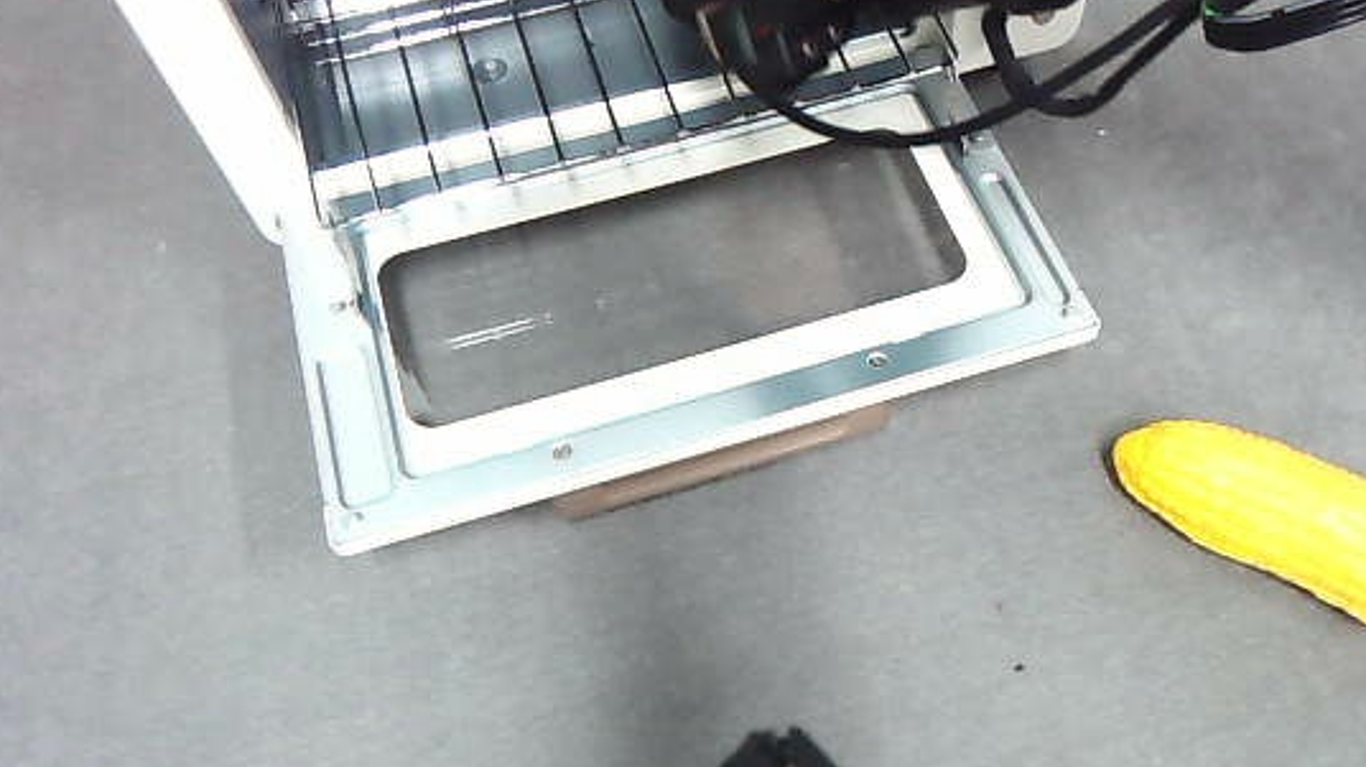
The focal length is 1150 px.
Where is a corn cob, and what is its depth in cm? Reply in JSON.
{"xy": [1308, 531], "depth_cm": 40.8}
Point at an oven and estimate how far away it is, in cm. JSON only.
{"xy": [197, 49], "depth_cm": 40.2}
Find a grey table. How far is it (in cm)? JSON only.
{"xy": [248, 763], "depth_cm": 42.3}
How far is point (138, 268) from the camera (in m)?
0.518
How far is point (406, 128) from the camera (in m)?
0.477
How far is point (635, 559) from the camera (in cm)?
45.3
